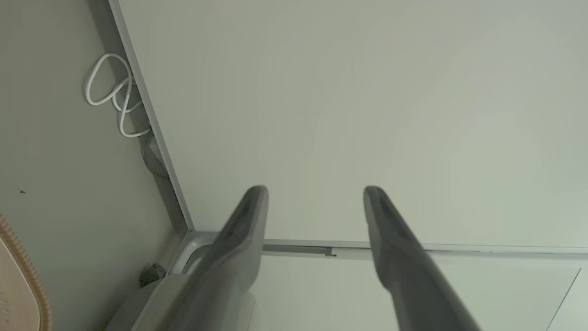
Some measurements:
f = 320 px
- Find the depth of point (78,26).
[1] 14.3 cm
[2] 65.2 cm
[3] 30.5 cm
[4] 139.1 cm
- [2]
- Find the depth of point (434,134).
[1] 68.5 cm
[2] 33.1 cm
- [1]
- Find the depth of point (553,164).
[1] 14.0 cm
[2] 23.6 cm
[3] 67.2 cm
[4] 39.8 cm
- [3]
